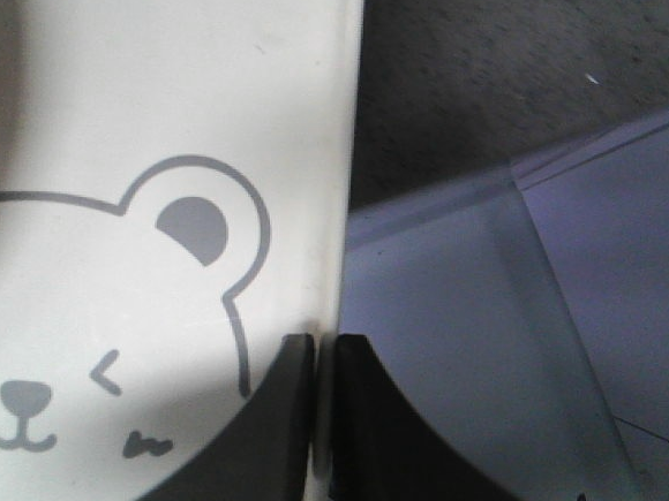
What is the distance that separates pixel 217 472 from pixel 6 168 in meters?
0.105

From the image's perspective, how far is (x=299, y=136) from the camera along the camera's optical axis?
139mm

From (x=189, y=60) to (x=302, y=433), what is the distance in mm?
98

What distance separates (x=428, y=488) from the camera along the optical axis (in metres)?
0.067

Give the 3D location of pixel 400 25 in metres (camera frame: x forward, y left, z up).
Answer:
(0.275, -0.032, 0.109)

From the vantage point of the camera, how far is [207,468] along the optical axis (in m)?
0.071

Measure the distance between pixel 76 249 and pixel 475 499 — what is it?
0.109m

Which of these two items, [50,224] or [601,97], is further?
[601,97]

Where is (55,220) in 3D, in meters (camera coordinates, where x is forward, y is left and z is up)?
(0.137, 0.067, 0.007)

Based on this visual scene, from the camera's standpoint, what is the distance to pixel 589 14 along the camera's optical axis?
0.880ft

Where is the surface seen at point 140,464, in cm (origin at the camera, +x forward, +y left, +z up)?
(13.6, 4.6, -5.0)

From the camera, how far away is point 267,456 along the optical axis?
7.4cm

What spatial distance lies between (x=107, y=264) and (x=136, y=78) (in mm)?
46

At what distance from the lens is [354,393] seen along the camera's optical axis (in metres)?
0.092

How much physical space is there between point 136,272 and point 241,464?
7.8cm

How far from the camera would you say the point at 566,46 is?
26.9 cm

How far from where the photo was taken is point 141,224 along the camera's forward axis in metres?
0.138

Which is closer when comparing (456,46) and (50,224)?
(50,224)

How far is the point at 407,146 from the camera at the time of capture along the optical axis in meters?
0.274

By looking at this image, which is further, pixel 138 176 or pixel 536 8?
pixel 536 8

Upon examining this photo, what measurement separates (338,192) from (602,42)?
0.200 m
